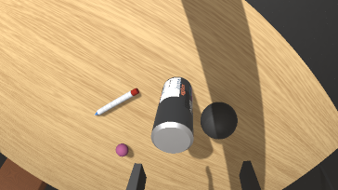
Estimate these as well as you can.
What lateral offset separates the can from the gripper's fingertips, in centimeters? Format: JSON Use signs: + is left.
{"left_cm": 2.0}

What lateral offset separates the marker from the gripper's fingertips, in centimeters? Format: JSON Use signs: + is left.
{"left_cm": 13.7}

What lateral offset separates the ball at [218, 120] from the gripper's fingertips, in centimeters? Format: JSON Positive means left.
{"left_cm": -4.6}

From the camera, how far is the ball at [218, 120], in centimeters? Format: JSON
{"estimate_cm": 29.3}

Along the approach direction, how far is the marker past the fingertips, in centimeters? Format: JSON
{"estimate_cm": 20.1}

